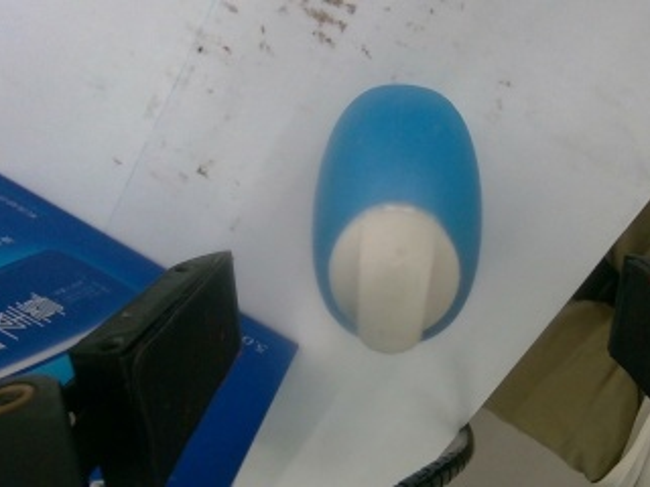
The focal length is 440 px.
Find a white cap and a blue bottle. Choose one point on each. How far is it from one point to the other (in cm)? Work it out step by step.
White cap: pixel (393, 262), depth ≈ 10.0 cm
Blue bottle: pixel (399, 193), depth ≈ 11.5 cm
Gap across the image ≈ 1.7 cm
Depth gap = 11.5 - 10.0 = 1.5 cm
Distance = sqrt(gap across the image^2 + depth gap^2) = sqrt(1.7^2 + 1.5^2) = 2.3 cm
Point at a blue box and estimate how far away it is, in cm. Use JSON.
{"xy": [45, 276], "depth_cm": 23.4}
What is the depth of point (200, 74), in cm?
27.6
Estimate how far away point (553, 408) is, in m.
0.43
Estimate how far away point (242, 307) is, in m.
0.31
